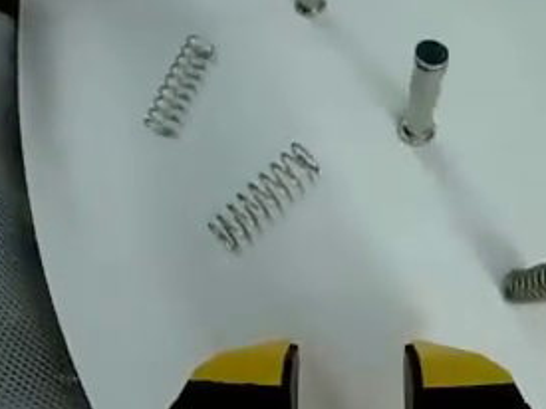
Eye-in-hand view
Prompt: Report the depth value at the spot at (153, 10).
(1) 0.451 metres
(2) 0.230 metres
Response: (2)

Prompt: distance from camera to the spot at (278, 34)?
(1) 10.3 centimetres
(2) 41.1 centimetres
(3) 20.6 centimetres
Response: (3)

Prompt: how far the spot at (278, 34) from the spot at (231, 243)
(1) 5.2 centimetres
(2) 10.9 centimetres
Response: (2)

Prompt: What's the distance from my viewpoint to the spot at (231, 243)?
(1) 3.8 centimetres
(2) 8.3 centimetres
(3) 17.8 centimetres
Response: (3)

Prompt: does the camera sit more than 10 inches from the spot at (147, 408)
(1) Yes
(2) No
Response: (2)

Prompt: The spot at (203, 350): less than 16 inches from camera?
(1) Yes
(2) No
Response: (1)

